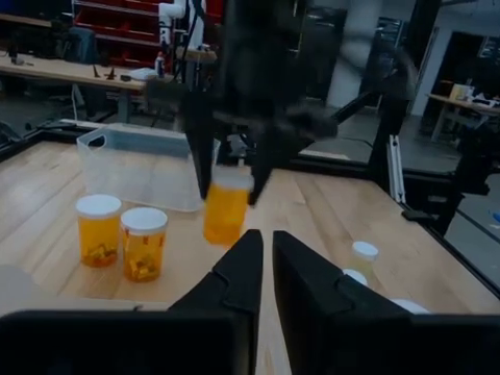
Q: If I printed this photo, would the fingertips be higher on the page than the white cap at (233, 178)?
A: no
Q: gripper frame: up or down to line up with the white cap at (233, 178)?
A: down
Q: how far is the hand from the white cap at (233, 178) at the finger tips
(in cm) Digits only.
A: 21.9
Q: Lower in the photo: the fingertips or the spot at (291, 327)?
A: the spot at (291, 327)
